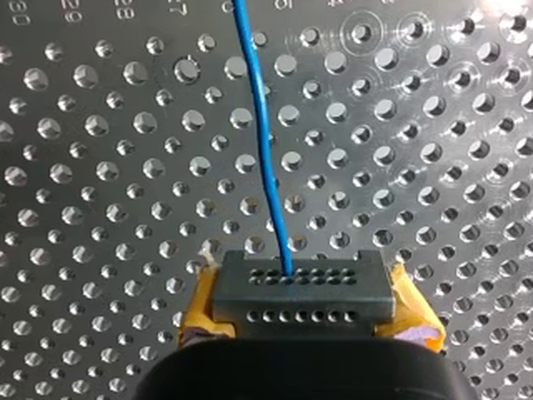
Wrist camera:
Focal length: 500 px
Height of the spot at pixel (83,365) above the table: 0 in
